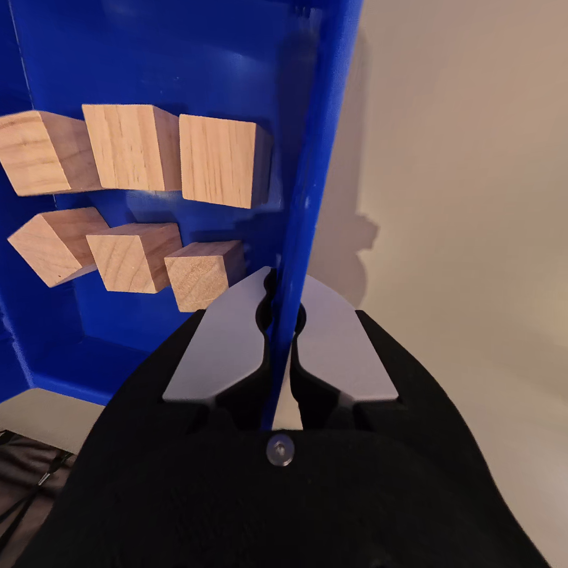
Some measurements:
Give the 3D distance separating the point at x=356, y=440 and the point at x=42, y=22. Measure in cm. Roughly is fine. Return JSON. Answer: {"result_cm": 26}
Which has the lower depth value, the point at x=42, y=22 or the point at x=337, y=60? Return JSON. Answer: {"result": "point at x=337, y=60"}
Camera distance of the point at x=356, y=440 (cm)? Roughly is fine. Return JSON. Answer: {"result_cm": 5}
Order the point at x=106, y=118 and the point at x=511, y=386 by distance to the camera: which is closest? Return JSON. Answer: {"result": "point at x=106, y=118"}
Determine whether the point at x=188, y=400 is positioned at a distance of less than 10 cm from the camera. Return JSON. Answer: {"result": true}
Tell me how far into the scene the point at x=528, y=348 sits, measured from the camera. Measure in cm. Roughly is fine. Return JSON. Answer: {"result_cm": 18}
